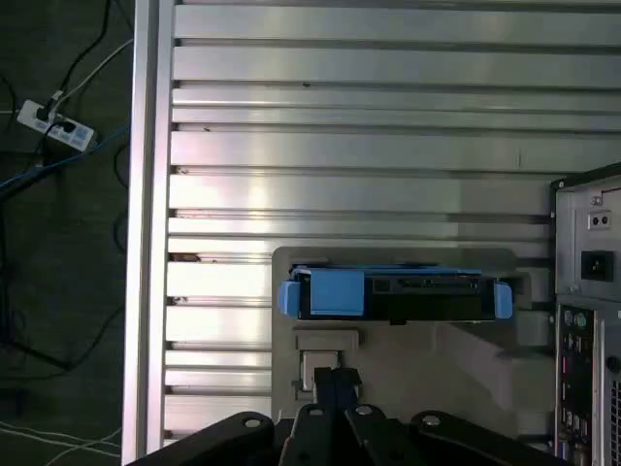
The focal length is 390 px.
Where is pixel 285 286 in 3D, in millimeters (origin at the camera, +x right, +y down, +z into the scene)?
(-11, 24, 189)

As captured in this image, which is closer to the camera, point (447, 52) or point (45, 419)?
point (447, 52)

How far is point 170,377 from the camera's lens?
1.134ft

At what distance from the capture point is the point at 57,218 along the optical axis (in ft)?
3.866

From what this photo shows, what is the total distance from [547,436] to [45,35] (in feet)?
5.216

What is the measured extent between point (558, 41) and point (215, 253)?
37.6cm

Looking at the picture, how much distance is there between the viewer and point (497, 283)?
188mm

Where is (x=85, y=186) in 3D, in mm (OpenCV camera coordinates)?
(-690, -157, 1186)

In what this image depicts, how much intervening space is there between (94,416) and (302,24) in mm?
1281

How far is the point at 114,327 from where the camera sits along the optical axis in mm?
1175

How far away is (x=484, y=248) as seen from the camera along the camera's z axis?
34.9 centimetres

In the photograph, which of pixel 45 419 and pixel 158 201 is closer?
pixel 158 201

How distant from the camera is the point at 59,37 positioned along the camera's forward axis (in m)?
1.210

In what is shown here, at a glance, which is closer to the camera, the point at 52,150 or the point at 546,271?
the point at 546,271

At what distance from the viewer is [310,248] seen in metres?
0.343

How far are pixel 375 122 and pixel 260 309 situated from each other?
0.658ft

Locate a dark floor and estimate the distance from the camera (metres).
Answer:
[58,291], 1.172 metres

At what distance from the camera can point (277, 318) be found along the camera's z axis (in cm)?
33.9

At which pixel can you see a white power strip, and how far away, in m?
(55, 131), 1.171 m
